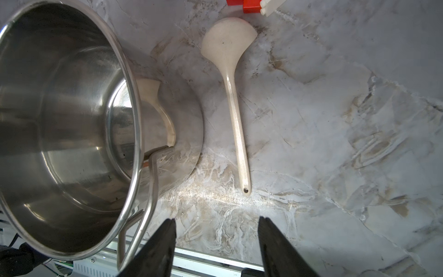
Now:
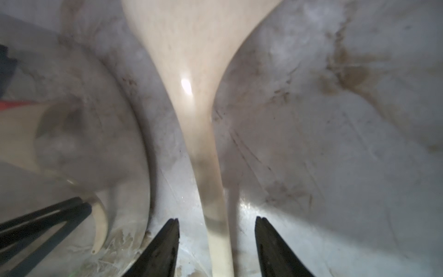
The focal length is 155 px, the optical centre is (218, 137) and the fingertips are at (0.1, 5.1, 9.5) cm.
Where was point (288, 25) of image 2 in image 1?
[254, 50]
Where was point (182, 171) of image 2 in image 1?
[217, 115]
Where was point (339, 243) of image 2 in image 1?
[285, 125]
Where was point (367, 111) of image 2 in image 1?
[284, 74]
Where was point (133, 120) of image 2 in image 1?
[193, 96]
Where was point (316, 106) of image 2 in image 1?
[267, 76]
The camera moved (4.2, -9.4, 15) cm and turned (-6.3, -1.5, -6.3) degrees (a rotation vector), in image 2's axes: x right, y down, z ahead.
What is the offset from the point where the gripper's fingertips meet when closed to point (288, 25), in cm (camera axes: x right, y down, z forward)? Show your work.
Match in image 1: (254, 50)
Lens distortion: small, but non-square pixels can throw off triangulation
Depth by eye: about 8.9 cm
Right of the camera: about 4.0 cm
Down from the camera: about -6.0 cm
From the fingertips = (right, down, depth) - fingertips = (4.0, -6.0, 8.9) - (0.1, 5.1, 9.5) = (3.9, -11.1, -0.6) cm
If I closed now, would that point be between the fingertips? no
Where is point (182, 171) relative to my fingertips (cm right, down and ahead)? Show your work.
Match in image 1: (217, 115)
Lens distortion: small
Corrected for the turn = (217, 115) rotated by (6.3, 1.5, 6.3) degrees = (225, 98)
Parallax in y = 98 - 171 = -73 px
Pixels from centre = 98 - 137 = -39 px
Depth = (focal length * move down - pixels from centre * move ahead) / parallax = (155 * (-9.4) - (-39) * 15) / (-73) = (-1457 - (-585)) / (-73) = -872 / (-73) = 11.9 cm
Right of the camera: about -2.7 cm
Down from the camera: about 2.4 cm
From the fingertips = (right, down, depth) - fingertips = (-2.7, 2.4, 11.9) - (0.1, 5.1, 9.5) = (-2.8, -2.7, 2.4) cm
If I closed now, would that point be between the fingertips? no
